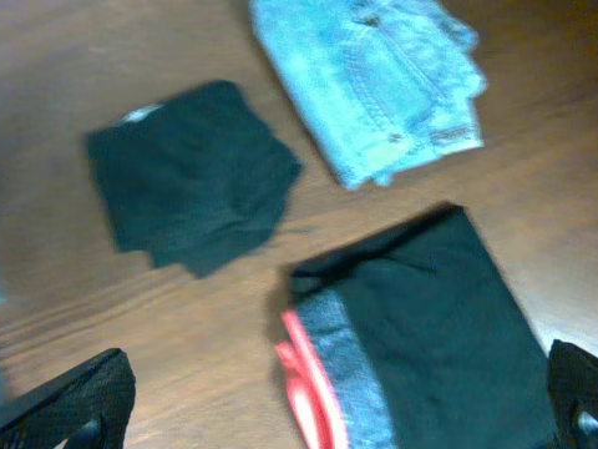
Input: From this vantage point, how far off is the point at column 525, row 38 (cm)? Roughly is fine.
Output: 39 centimeters
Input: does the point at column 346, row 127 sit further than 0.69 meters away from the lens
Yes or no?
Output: no
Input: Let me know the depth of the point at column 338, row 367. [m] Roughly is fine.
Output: 0.30 meters
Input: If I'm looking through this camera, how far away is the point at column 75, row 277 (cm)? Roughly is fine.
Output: 37 centimeters
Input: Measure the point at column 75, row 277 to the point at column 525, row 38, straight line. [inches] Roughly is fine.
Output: 19 inches
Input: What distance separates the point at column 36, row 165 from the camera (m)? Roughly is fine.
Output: 0.40 meters
